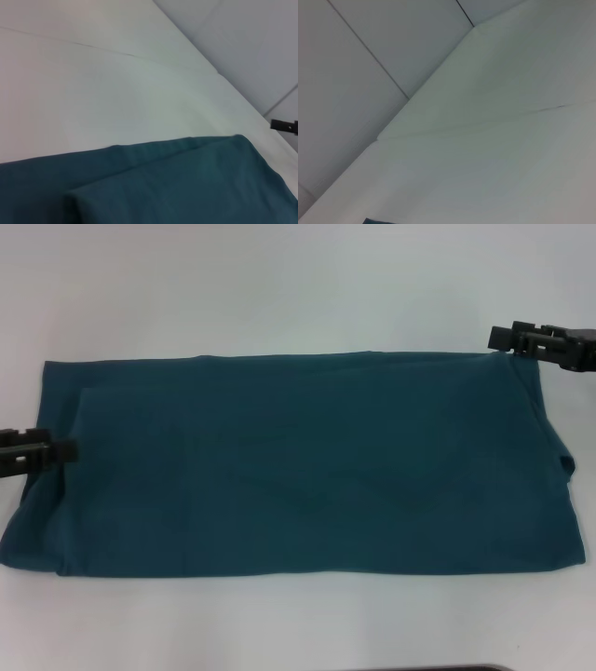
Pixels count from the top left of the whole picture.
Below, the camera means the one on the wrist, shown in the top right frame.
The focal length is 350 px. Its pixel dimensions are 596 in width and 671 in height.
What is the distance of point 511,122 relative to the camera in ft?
1.872

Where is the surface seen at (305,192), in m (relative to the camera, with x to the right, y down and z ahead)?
(-0.358, 0.204, 0.901)

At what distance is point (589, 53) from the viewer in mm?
595

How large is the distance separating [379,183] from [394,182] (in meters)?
0.056

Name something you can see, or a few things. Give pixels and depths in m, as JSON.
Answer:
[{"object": "grey tiled floor", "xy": [345, 60], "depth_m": 1.001}]

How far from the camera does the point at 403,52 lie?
1.128 metres

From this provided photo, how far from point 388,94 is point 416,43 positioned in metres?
0.208

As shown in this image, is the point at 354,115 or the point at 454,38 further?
the point at 454,38

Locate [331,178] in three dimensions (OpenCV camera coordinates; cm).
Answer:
(-30.7, 17.8, 94.5)

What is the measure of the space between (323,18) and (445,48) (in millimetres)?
427

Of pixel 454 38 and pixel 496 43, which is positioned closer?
pixel 496 43

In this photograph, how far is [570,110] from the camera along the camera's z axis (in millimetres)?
495

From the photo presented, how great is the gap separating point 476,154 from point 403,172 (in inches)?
7.27

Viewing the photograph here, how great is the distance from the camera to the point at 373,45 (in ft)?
3.487

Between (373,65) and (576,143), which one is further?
(373,65)

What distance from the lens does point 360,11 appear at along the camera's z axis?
41.19 inches

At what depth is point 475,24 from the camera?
52.00 inches

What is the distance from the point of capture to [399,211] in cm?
56.8
